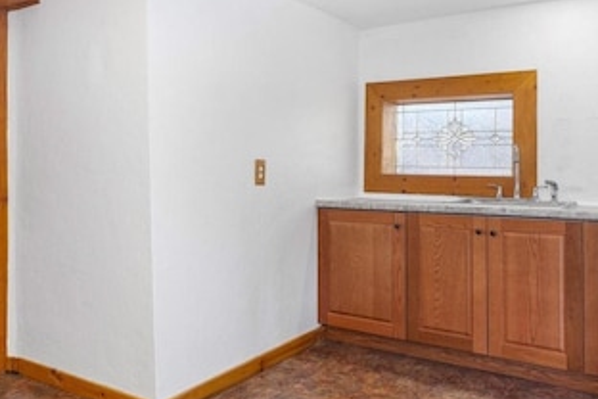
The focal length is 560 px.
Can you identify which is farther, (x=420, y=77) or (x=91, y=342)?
(x=420, y=77)

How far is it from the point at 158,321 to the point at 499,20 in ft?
9.58

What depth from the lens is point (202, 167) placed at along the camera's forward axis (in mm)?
2904

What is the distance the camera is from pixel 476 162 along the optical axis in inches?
159

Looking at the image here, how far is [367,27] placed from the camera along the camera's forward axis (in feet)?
13.9

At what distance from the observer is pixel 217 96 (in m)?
2.99

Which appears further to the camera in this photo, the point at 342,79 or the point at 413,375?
the point at 342,79

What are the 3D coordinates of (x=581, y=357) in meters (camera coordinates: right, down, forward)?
(1.48, 0.82, 3.16)

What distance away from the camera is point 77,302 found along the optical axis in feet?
9.76

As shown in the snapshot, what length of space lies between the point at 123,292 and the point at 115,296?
63 millimetres

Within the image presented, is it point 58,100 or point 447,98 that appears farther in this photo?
point 447,98

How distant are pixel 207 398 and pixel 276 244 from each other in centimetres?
97

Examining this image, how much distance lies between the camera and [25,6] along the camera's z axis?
3.08m

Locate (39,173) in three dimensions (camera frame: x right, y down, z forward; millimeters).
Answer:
(-1477, -149, 3084)

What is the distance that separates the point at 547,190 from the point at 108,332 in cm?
280

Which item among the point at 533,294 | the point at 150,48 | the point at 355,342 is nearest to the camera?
the point at 150,48

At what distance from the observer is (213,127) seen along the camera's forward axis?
9.74ft

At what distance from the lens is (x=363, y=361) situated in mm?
3591

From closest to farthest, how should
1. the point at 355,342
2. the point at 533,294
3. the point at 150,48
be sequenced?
1. the point at 150,48
2. the point at 533,294
3. the point at 355,342

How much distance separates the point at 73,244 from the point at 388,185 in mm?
2362

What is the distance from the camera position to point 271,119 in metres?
3.39

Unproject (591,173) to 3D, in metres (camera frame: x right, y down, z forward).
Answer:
(1.80, -0.17, 3.62)

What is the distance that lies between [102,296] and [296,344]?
135 cm
